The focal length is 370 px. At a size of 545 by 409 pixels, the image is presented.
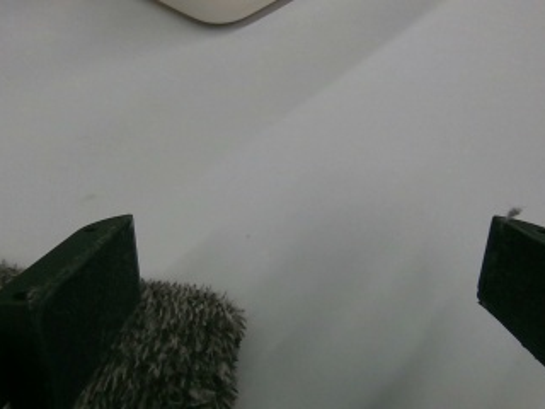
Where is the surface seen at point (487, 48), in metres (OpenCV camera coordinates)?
(0.136, -0.098, 0.230)

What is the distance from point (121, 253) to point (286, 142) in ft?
0.414

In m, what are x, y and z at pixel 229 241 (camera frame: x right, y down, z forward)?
(-0.019, 0.016, 0.161)

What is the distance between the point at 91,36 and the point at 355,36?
187 mm

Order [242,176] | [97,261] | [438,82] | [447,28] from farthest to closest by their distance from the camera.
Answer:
[447,28]
[438,82]
[242,176]
[97,261]

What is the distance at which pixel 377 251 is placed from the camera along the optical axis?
0.154m

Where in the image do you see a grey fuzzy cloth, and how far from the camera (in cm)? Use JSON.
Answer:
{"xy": [171, 339], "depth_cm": 11.0}

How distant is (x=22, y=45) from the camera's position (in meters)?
0.264

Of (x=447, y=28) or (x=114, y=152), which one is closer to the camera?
(x=114, y=152)

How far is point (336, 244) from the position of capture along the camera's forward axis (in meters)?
0.157

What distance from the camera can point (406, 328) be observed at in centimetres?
13.5

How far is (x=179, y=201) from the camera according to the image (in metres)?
0.176

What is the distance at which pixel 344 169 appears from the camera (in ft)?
0.593

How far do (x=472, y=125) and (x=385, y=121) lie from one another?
4.5 cm

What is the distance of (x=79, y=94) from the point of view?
22.8cm

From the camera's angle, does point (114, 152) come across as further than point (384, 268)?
Yes

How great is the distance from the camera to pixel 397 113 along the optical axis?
201 millimetres

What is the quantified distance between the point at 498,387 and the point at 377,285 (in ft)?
0.167
